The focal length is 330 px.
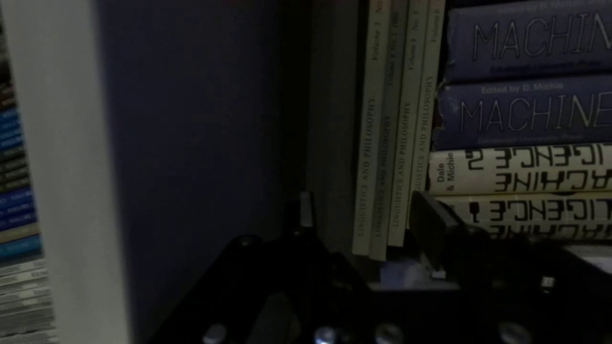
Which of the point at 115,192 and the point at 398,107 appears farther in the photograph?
the point at 398,107

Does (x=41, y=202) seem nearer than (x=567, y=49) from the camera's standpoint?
Yes

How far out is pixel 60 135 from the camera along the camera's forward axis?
77mm

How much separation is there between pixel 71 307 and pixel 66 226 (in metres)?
0.024

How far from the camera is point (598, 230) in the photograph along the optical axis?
0.187m

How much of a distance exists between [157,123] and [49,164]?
2.7cm

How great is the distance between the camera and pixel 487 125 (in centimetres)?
18.8

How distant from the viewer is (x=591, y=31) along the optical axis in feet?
0.551

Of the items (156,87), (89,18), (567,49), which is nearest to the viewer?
(89,18)

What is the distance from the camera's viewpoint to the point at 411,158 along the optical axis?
7.88 inches

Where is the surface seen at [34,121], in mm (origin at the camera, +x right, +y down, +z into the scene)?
(-63, -12, 77)

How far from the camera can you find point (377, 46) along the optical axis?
18.9 centimetres

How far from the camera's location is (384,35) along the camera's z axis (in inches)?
7.35

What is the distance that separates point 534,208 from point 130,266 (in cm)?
21.0

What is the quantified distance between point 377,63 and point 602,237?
0.164 metres

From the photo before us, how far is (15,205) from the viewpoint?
22.9cm

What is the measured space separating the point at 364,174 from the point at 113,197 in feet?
0.509

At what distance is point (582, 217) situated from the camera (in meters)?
0.187

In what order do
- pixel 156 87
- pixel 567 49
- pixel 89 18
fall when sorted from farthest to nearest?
pixel 567 49
pixel 156 87
pixel 89 18

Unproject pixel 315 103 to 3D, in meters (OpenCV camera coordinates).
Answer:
(0.015, -0.071, 0.343)

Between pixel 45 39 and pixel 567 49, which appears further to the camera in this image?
pixel 567 49

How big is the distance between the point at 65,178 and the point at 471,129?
19.3cm

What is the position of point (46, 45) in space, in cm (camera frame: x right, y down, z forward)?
(-5.6, -2.8, 7.2)
